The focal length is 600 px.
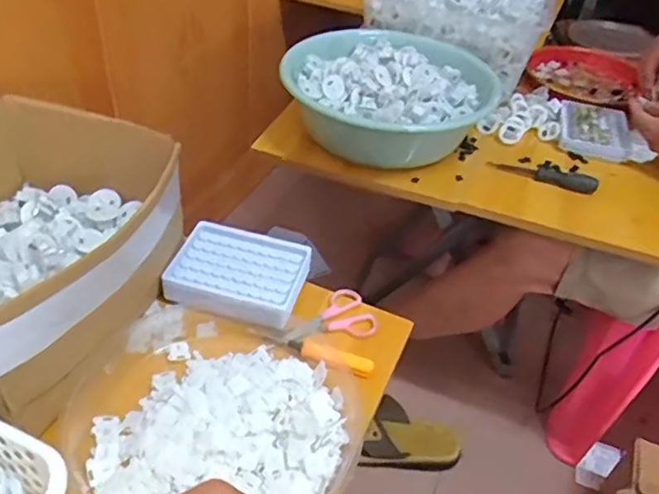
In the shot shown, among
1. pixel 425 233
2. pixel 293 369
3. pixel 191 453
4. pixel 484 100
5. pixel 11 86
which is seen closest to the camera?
pixel 191 453

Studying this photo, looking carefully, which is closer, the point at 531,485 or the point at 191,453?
the point at 191,453

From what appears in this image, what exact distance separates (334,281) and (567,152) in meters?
0.668

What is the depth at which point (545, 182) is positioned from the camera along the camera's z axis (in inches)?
33.13

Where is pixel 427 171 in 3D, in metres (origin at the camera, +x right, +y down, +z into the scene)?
(0.133, -0.103, 0.816)

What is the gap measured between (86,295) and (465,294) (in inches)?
25.51

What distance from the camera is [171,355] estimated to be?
55.0cm

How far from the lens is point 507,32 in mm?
904

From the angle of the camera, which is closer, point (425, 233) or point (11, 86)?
point (11, 86)

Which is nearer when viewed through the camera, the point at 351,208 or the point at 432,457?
the point at 432,457

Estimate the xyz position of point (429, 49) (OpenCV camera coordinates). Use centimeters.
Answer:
(14.9, -29.5, 89.5)

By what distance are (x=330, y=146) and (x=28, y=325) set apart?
19.08 inches

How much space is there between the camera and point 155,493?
0.450 m

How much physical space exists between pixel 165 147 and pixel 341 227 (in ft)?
2.589

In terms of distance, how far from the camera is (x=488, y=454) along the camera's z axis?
1054mm

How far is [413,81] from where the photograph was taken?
2.669 ft

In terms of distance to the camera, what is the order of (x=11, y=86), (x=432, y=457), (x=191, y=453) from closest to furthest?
(x=191, y=453)
(x=11, y=86)
(x=432, y=457)

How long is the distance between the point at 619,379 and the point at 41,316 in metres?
0.869

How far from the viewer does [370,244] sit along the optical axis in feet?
4.399

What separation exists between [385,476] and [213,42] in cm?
86.4

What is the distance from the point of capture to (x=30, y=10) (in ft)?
2.527

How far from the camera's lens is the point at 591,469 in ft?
3.582

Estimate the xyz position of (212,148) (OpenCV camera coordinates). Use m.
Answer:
(-0.251, -0.211, 1.266)
